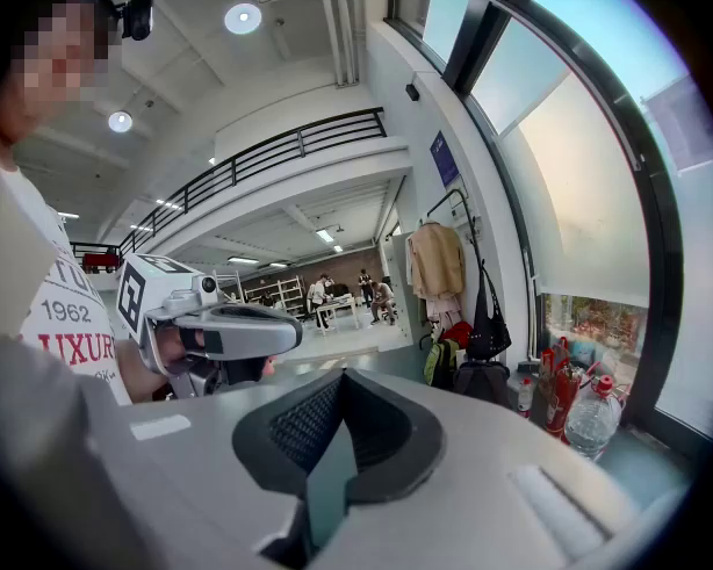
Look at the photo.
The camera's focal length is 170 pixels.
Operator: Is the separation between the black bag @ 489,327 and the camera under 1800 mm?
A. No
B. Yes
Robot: B.
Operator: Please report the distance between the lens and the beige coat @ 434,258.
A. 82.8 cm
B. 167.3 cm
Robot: B.
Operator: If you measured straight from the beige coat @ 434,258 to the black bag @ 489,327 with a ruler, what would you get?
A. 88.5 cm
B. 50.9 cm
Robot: A.
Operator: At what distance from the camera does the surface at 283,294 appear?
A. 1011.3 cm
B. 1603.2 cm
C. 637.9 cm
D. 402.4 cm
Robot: C.
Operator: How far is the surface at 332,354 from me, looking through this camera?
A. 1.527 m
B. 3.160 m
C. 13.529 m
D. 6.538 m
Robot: B.
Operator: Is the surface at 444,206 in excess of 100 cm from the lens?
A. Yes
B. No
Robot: A.
